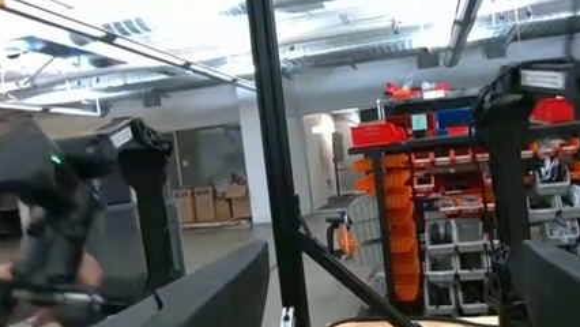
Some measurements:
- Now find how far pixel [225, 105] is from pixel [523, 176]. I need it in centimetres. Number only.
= 523.2
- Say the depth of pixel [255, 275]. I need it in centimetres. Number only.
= 9.4
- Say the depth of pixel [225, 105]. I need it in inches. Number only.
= 223.9
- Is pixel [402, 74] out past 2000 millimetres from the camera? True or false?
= true
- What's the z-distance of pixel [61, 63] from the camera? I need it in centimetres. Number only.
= 555.0
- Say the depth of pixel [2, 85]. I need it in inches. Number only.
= 218.1
